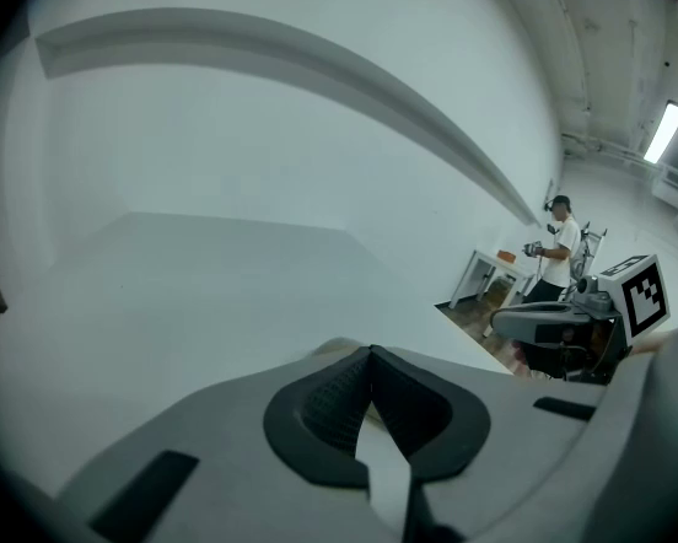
From the lens, the point at (x=399, y=263) is about 1.31 metres away.
The picture puts the point at (x=300, y=113) at a depth of 0.62 metres.
The distance from the camera to the point at (x=469, y=333) is 1.65 metres.
Of the point at (x=456, y=236) and the point at (x=337, y=263), the one in front from the camera's view is the point at (x=337, y=263).
Between the point at (x=315, y=261) and the point at (x=520, y=171), the one more in the foreground is the point at (x=315, y=261).
